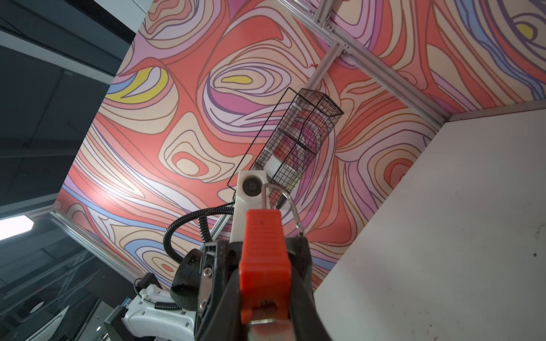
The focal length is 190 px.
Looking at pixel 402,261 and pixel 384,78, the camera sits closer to pixel 402,261.
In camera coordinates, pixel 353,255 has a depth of 550 mm.
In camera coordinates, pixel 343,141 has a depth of 626 mm.
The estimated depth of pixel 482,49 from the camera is 374 mm.
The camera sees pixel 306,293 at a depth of 74 mm.
